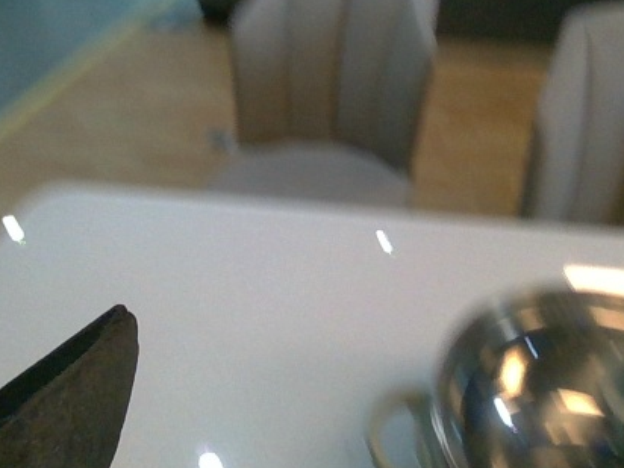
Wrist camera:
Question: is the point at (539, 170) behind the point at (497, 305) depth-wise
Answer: yes

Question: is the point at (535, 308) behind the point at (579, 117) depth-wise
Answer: no

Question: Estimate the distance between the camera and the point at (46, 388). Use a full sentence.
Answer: In this image, the depth of the point at (46, 388) is roughly 7.8 cm.

